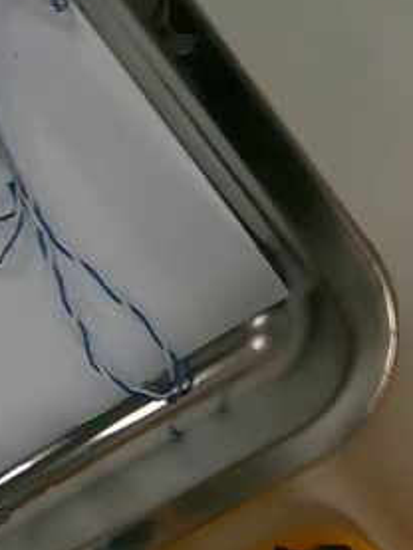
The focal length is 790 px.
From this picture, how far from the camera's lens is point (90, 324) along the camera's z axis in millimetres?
215

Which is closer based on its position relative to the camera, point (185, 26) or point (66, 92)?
point (185, 26)

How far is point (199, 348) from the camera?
0.218 meters

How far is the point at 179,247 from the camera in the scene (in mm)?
207

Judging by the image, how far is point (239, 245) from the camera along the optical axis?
207 millimetres

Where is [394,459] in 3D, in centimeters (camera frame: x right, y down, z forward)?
(5.2, 5.1, 23.5)

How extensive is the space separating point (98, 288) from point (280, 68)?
0.075m

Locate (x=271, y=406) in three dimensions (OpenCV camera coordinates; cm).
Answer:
(1.5, 3.2, 20.1)

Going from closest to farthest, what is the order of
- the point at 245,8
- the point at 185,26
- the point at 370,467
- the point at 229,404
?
1. the point at 185,26
2. the point at 245,8
3. the point at 229,404
4. the point at 370,467

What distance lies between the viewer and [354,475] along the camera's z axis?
9.32 inches

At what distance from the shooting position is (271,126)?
6.55 inches

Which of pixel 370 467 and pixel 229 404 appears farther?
pixel 370 467

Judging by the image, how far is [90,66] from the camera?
190 mm

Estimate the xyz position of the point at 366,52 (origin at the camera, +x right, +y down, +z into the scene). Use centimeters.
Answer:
(3.9, -5.4, 19.3)

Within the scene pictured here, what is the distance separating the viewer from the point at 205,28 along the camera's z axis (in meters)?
0.159

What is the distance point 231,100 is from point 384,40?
5.1cm

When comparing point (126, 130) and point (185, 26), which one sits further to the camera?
point (126, 130)

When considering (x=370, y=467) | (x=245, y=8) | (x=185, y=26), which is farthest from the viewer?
(x=370, y=467)

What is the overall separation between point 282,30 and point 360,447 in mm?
118

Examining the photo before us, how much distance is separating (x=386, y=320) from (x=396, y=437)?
0.205ft

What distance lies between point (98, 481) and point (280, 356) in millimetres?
62

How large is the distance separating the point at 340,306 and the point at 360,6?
0.235 feet

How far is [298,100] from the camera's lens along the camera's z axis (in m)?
0.197
